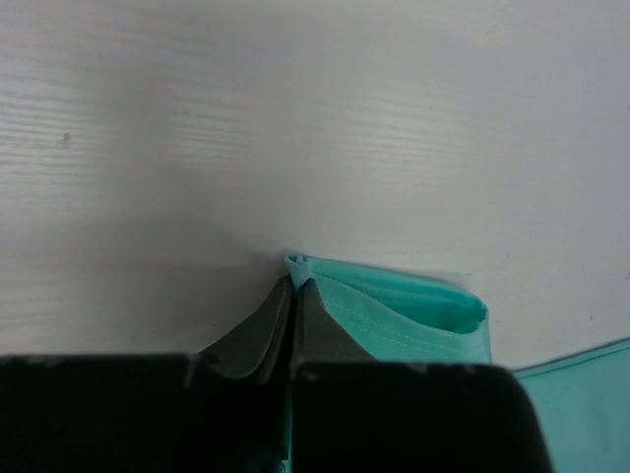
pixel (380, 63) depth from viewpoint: 14.0 centimeters
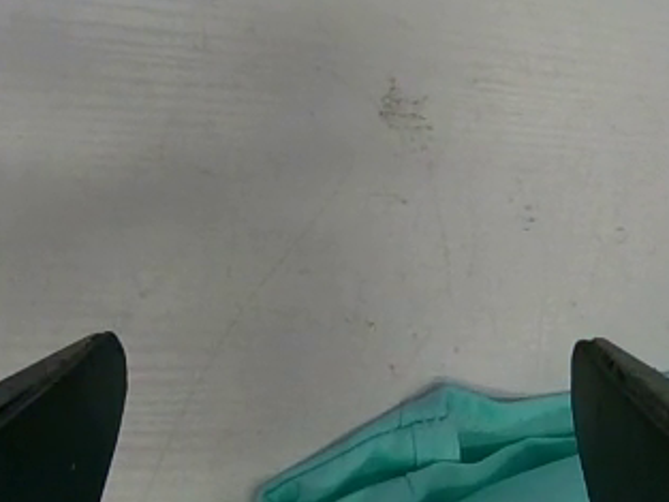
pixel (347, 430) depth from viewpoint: 26.7 centimeters
